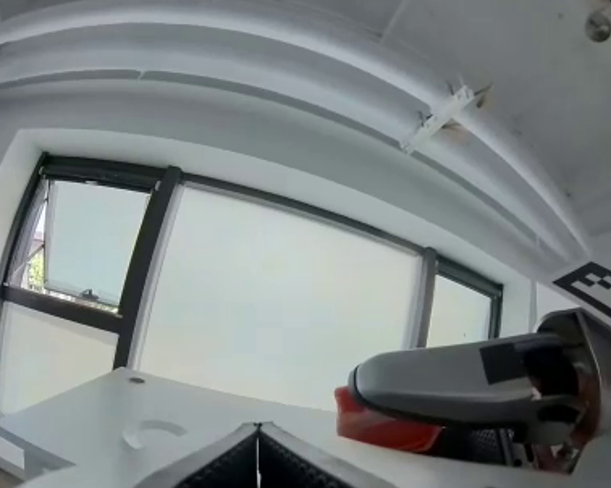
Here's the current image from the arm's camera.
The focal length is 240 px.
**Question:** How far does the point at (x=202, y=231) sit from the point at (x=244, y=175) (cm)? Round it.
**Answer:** Around 38 centimeters

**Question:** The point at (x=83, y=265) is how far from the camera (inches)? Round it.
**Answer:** Around 45 inches

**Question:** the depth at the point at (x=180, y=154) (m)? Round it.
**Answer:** Around 1.13 meters

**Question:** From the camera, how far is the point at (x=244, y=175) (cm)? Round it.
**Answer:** Around 127 centimeters

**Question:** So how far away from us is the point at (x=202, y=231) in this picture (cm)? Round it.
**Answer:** Around 128 centimeters

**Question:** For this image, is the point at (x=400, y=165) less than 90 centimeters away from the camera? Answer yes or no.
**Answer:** No

